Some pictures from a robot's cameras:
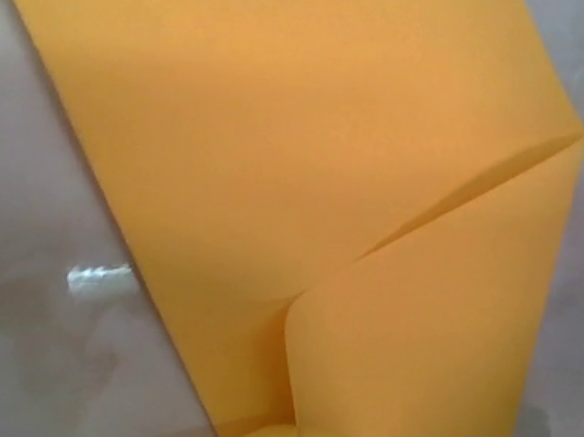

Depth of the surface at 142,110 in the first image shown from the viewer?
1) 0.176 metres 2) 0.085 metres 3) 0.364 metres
2
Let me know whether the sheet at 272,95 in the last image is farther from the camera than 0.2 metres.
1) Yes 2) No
2
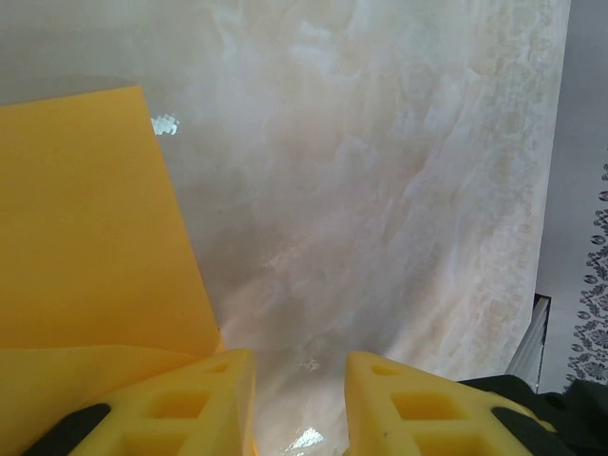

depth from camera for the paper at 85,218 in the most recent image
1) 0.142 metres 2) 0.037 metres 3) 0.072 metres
3
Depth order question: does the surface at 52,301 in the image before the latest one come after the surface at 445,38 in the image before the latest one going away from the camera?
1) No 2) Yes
1
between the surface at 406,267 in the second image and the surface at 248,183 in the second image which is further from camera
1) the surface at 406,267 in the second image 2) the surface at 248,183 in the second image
1
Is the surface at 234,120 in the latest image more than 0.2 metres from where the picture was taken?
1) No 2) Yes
1
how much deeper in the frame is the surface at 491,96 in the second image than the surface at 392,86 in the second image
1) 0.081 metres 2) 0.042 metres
1
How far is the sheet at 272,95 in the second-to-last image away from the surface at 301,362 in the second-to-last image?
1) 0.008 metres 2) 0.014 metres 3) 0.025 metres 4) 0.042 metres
4
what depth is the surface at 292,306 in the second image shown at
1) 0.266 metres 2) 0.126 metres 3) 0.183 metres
2
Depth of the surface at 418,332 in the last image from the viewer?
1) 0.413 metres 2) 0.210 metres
2
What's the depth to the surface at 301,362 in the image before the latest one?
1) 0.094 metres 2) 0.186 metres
1
